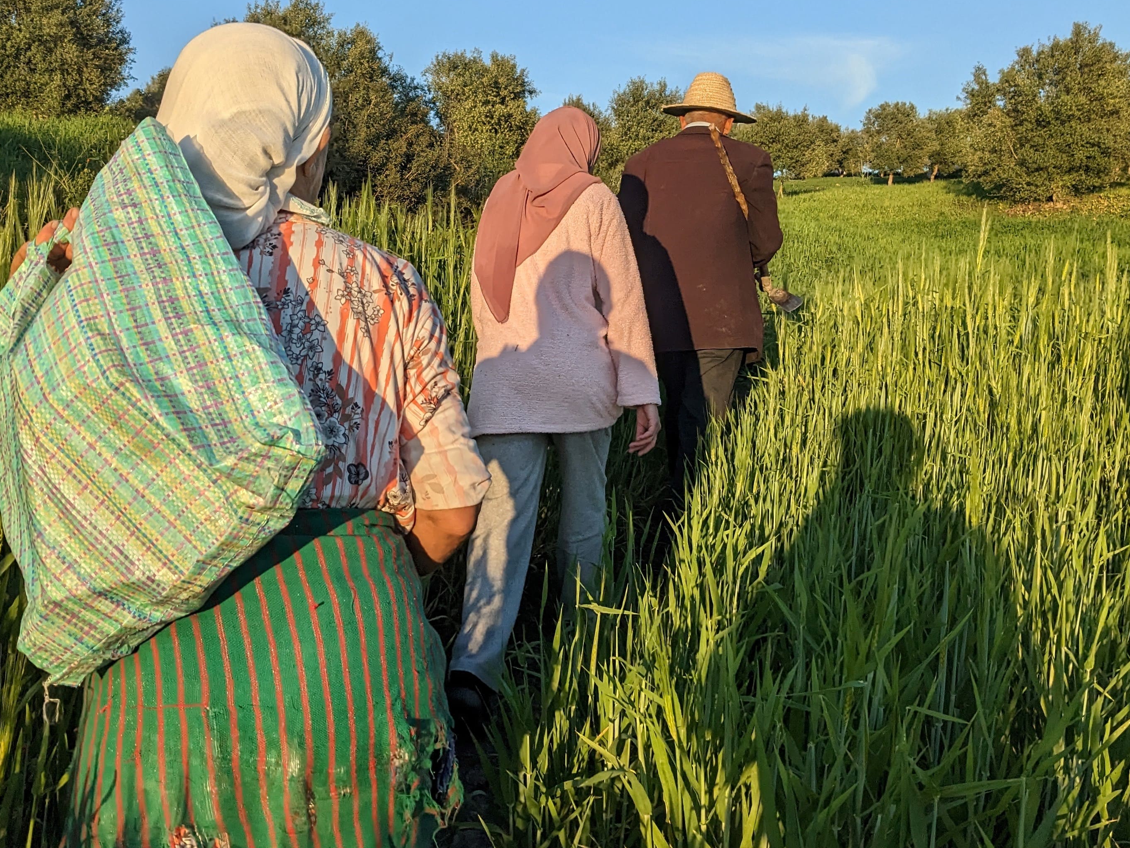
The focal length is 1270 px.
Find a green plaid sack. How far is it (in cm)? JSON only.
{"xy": [135, 413], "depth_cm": 155.5}
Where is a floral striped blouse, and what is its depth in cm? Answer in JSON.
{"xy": [367, 368], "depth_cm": 182.1}
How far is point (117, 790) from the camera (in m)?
1.59
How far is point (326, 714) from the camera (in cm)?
164.6
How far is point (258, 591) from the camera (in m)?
1.65
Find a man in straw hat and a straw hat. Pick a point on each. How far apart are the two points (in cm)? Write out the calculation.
Man in straw hat: pixel (702, 259), depth ≈ 398.9 cm
Straw hat: pixel (708, 98), depth ≈ 426.9 cm
Gap across the image ≈ 56.5 cm
Depth gap = 426.9 - 398.9 = 28.0 cm
Total distance = √(gap across the image² + depth gap²) = √(56.5² + 28.0²) = 63.1 cm
